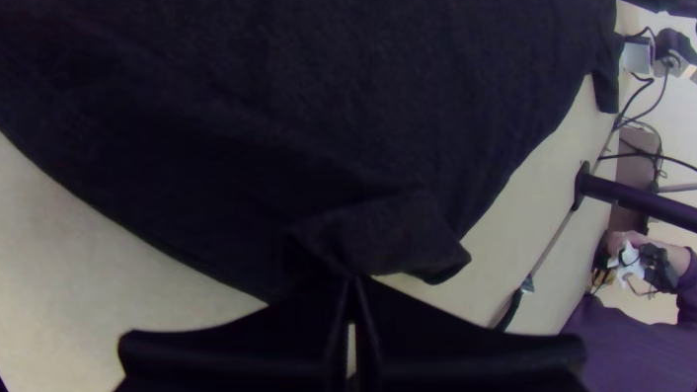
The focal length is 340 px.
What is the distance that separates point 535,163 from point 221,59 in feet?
0.864

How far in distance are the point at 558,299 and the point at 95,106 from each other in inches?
22.95

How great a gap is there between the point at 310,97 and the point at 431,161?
0.266 feet

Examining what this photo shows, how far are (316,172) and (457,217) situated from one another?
107 millimetres

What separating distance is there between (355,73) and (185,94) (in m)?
0.074

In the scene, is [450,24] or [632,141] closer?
[450,24]

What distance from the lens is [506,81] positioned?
0.205 metres

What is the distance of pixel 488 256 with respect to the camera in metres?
0.255

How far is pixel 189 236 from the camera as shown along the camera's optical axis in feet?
0.388

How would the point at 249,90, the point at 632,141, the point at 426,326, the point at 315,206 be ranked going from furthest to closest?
the point at 632,141 → the point at 315,206 → the point at 249,90 → the point at 426,326

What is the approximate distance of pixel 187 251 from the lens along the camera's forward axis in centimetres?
11.9

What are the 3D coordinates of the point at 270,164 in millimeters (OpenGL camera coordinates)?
(-30, 12, -128)

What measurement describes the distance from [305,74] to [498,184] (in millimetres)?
157

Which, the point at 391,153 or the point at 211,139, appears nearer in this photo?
the point at 211,139

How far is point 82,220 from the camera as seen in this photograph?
96 mm

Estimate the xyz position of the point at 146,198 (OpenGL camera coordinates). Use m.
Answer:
(-0.072, -0.001, -0.106)

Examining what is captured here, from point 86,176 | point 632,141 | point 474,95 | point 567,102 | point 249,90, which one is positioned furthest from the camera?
point 632,141

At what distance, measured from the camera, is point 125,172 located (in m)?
0.099

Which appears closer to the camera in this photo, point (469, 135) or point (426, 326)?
point (426, 326)

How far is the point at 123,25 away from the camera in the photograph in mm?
85

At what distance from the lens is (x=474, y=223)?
21.6cm

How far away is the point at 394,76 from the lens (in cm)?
15.5

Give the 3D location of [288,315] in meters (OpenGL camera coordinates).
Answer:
(-0.012, -0.024, -0.064)
